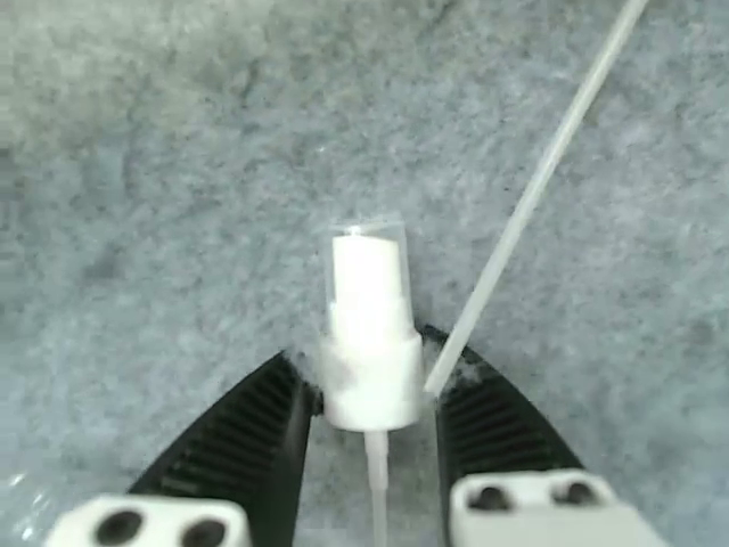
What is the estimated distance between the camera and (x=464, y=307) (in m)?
0.119

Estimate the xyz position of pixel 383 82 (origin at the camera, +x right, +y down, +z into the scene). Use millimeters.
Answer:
(4, -38, 104)

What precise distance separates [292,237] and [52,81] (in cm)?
5.8

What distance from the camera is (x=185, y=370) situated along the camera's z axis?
0.416 ft

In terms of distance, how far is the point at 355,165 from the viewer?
0.110 meters

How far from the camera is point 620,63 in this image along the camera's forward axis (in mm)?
102

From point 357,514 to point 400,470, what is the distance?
0.061ft

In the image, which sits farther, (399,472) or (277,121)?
(399,472)

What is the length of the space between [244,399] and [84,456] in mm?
64

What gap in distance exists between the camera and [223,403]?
101 mm

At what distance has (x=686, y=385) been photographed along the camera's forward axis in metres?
0.124

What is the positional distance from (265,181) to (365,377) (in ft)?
0.153

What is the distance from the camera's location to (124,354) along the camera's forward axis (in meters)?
0.126

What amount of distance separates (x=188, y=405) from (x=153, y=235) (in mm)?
44

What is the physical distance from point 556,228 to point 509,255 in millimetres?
11

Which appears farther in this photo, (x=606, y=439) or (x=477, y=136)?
(x=606, y=439)

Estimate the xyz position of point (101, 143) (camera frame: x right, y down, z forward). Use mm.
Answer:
(-56, -28, 110)

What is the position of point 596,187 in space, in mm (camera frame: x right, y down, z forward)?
(49, -18, 109)

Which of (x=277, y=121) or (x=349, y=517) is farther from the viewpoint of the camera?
(x=349, y=517)

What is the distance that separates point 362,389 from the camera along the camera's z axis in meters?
0.106

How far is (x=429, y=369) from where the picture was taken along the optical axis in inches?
4.36
